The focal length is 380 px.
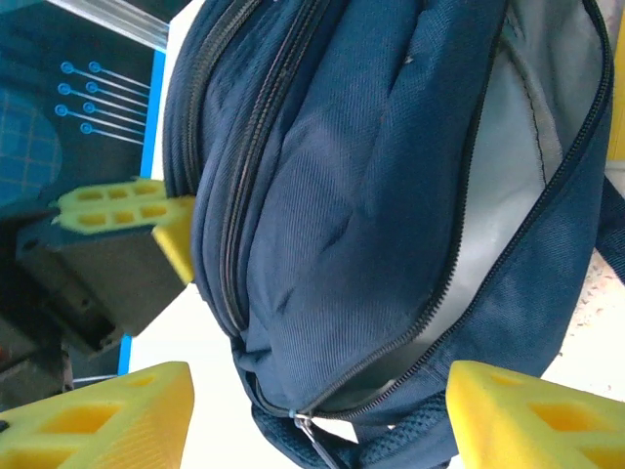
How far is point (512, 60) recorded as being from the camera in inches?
6.79

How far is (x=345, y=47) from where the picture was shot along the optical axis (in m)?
0.119

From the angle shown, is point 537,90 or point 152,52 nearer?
point 537,90

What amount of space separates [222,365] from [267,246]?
33.8 centimetres

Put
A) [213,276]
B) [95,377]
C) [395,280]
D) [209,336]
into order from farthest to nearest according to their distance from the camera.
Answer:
[95,377] → [209,336] → [213,276] → [395,280]

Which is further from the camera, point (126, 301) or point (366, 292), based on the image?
point (126, 301)

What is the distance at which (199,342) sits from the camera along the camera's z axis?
0.471 meters

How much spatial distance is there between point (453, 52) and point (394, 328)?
0.088 meters

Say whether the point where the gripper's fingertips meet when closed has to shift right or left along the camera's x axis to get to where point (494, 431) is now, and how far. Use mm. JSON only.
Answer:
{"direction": "right", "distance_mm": 32}

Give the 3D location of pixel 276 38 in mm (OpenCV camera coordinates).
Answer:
(-11, -62, 118)

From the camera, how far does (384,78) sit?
0.113 m

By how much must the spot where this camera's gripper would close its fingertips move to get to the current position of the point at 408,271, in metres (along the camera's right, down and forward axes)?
(0.029, -0.024, 0.029)

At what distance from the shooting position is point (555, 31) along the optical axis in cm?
18.6

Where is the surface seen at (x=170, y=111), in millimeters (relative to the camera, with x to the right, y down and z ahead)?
(-55, -48, 145)

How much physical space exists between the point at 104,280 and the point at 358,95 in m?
0.119

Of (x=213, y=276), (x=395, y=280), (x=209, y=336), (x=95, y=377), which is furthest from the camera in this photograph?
(x=95, y=377)

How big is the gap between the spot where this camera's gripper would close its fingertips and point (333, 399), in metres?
0.080

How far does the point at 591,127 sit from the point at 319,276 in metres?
0.140

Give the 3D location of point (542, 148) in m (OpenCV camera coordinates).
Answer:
(0.103, -0.041, 0.171)

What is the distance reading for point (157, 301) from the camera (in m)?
0.168

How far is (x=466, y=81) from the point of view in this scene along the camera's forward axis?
12.0 centimetres

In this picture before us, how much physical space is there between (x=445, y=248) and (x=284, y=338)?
0.065 meters

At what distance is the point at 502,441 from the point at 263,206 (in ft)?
0.312

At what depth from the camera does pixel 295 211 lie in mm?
124

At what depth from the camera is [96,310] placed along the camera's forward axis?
160 millimetres

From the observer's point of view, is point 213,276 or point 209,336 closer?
point 213,276

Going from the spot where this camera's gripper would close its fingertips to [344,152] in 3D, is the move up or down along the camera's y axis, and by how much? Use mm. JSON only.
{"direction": "up", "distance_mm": 61}
